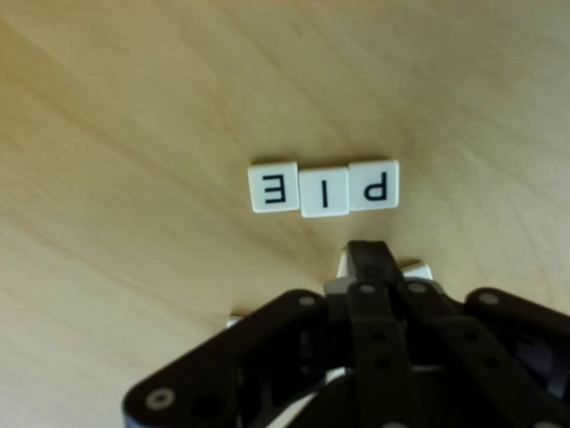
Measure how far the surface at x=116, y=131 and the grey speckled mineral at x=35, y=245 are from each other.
Not in the image.
